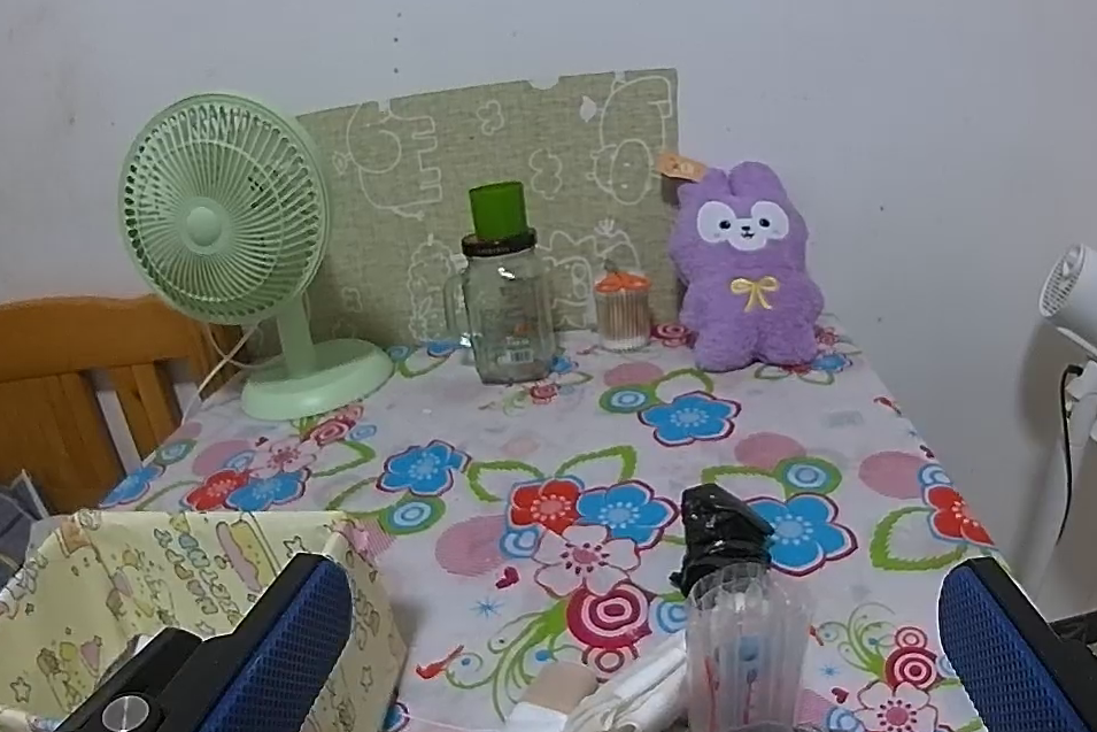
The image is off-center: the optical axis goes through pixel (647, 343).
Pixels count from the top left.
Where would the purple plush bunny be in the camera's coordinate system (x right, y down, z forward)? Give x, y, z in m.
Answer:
(0.089, -0.111, 0.672)
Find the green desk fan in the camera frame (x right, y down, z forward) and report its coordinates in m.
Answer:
(-0.357, -0.125, 0.519)
